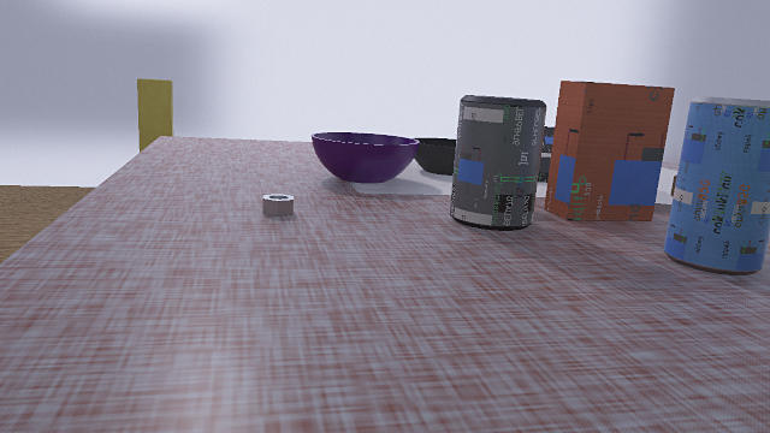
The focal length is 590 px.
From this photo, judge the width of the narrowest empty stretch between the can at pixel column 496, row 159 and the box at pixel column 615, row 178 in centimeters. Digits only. 4.4
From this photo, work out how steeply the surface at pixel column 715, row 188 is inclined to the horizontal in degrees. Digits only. 90
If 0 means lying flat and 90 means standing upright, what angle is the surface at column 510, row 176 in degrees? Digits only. 90
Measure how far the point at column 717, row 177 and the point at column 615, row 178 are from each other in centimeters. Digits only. 15.4
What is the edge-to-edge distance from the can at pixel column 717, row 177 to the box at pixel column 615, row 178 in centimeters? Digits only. 9.7
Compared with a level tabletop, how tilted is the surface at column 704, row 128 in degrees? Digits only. 90
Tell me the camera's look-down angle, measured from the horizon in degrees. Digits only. 13
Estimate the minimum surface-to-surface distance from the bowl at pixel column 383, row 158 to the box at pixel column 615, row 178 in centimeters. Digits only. 15.5
